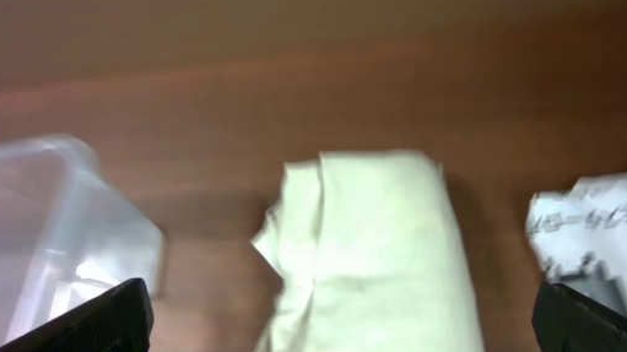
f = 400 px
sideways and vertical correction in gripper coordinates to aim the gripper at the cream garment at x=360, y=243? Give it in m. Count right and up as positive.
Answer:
0.005, -0.108
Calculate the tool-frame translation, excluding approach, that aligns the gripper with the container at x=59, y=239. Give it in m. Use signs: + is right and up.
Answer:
-0.183, -0.079
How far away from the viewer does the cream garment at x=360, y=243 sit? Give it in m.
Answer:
0.289
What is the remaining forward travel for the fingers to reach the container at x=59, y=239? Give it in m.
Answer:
0.127
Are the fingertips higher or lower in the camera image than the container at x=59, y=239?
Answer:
lower
